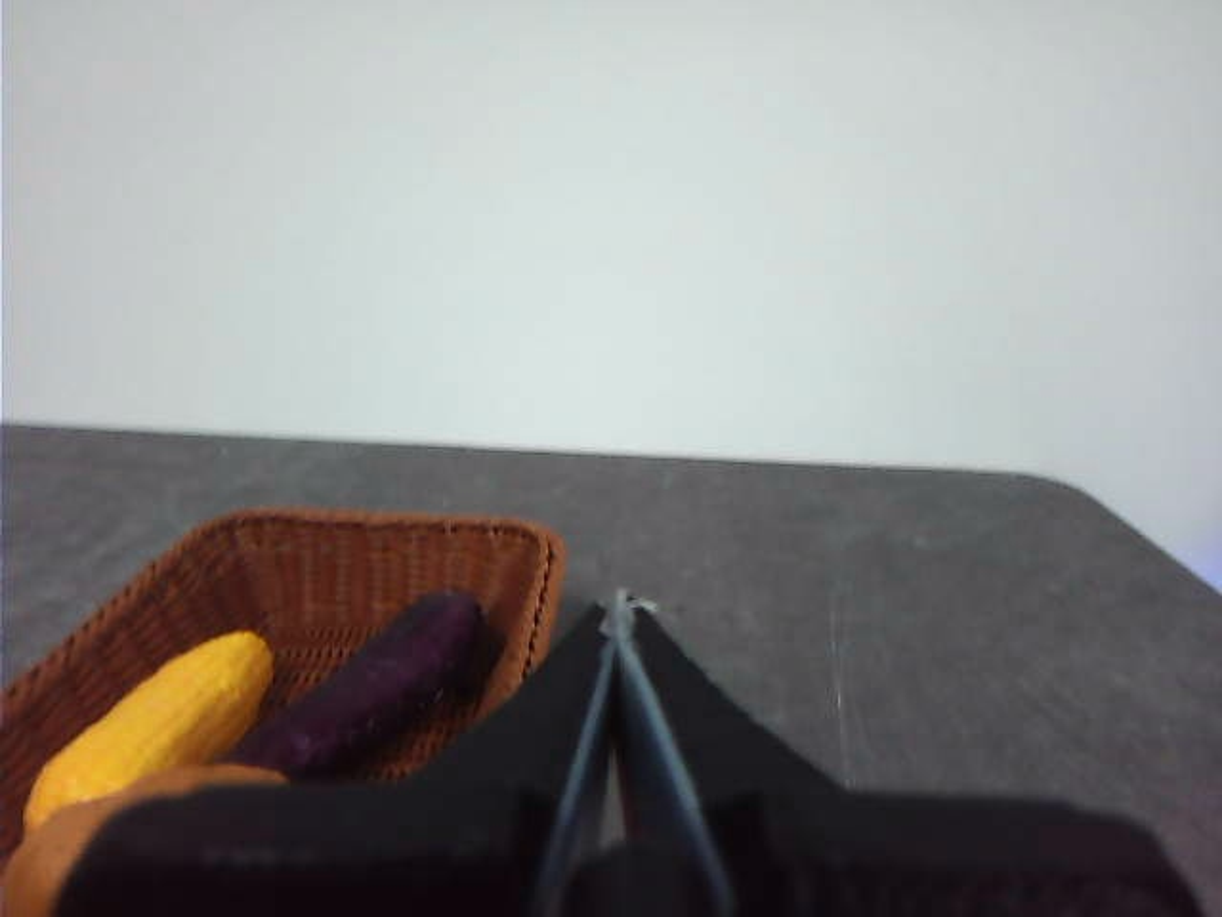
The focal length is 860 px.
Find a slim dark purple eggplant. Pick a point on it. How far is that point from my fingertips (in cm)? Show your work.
Where the fingertips would meet: pixel (625, 622), depth ~ 13.4 cm
Slim dark purple eggplant: pixel (417, 658), depth ~ 38.1 cm
Ahead = object depth - fingertip depth = 38.1 - 13.4 = 24.7 cm
Right of the fingertips ~ -9.2 cm
Down from the fingertips ~ 6.3 cm
Straight-line distance = sqrt(ahead**2 + right**2 + down**2) = sqrt(24.7**2 + (-9.2)**2 + 6.3**2) = 27.1 cm
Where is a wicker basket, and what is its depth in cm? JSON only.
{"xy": [308, 577], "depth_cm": 46.4}
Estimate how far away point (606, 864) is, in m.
0.088
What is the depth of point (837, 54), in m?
0.645
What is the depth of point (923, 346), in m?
0.729
